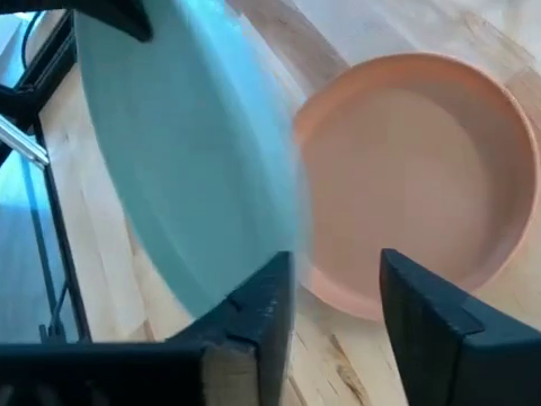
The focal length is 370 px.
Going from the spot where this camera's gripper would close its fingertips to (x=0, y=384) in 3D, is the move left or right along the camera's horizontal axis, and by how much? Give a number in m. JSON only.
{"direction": "left", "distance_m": 0.047}

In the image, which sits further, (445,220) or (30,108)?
(30,108)

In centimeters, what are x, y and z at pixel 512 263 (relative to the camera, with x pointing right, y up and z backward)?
(14.6, -3.7, -20.8)

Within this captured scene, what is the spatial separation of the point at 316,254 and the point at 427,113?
134 millimetres

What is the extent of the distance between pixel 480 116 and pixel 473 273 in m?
0.102

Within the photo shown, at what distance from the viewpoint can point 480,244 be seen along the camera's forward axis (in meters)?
0.219

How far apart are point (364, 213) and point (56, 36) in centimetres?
57.9

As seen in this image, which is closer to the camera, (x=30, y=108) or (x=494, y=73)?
(x=494, y=73)

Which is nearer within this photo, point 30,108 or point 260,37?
point 260,37

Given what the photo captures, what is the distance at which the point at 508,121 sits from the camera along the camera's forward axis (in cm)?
21.1

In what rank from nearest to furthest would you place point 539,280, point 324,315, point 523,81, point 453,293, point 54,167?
point 453,293 < point 539,280 < point 523,81 < point 324,315 < point 54,167

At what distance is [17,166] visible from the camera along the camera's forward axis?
643 mm

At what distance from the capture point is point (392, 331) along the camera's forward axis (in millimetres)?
90

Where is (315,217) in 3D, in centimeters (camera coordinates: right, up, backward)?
(3.6, -1.1, -29.3)

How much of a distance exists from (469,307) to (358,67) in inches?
9.50

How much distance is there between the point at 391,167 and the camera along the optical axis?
26.2cm

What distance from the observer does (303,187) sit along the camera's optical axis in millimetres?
304

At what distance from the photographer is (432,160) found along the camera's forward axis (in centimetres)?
24.6

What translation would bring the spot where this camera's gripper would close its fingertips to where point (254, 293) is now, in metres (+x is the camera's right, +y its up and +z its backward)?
(-0.024, 0.000, 0.031)

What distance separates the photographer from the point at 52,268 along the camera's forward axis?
51.4 cm

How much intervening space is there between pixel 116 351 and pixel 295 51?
339 mm

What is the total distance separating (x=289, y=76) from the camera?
336 millimetres

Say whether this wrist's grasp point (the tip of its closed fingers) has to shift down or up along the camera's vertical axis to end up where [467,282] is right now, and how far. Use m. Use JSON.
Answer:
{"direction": "down", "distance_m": 0.031}

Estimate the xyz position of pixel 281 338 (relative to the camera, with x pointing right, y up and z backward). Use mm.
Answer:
(2, -30, -81)

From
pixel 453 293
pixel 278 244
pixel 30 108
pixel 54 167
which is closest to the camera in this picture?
pixel 453 293

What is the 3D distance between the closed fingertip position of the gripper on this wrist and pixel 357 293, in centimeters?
16.6

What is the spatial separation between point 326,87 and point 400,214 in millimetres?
117
